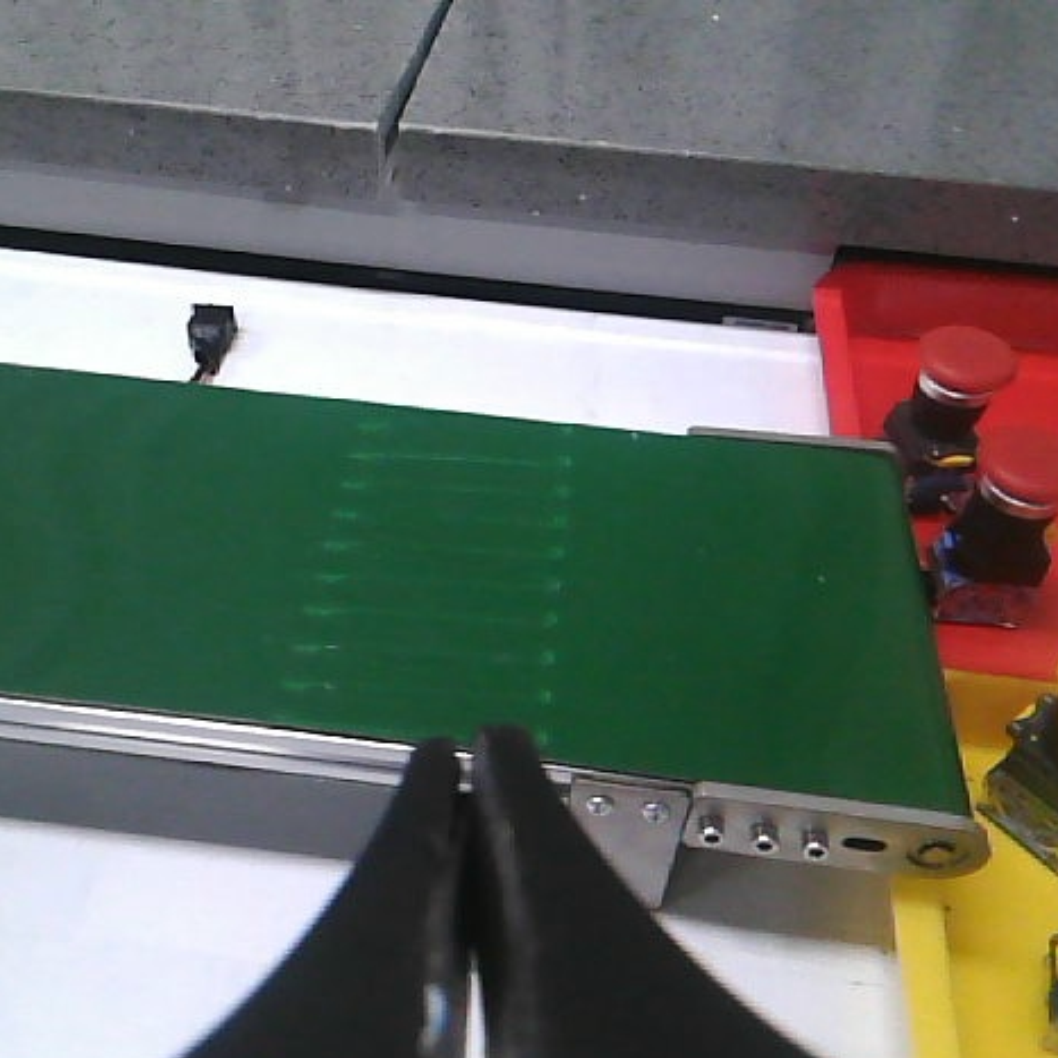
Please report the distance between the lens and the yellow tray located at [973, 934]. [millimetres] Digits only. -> 353
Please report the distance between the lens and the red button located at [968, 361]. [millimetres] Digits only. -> 433
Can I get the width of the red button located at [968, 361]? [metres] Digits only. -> 0.036
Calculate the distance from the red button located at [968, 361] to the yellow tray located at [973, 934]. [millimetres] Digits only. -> 210
